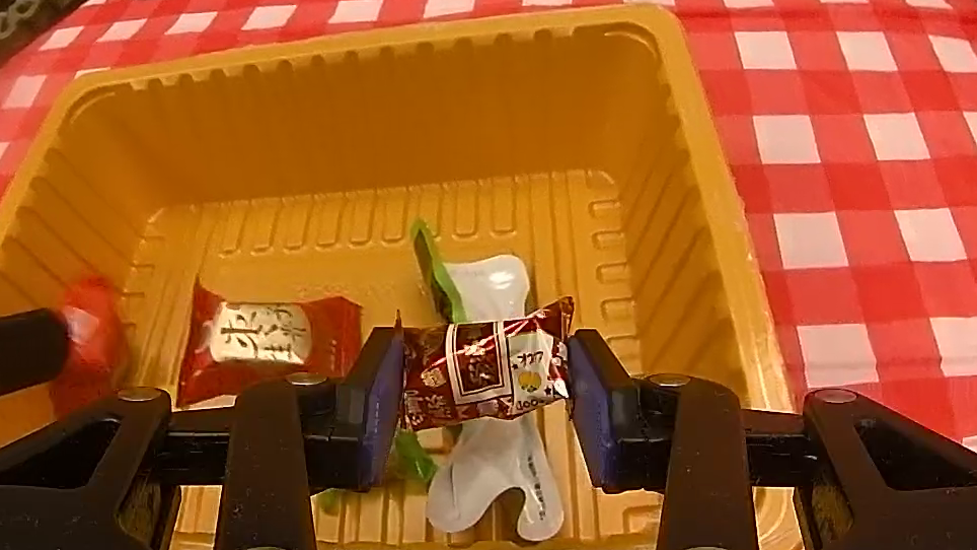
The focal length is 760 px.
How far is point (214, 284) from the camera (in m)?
0.305
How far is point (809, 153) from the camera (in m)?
0.315
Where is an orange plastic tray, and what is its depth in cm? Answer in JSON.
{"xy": [550, 138], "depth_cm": 31.6}
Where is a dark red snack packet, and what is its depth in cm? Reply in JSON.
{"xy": [461, 372], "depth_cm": 13.9}
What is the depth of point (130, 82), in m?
0.309
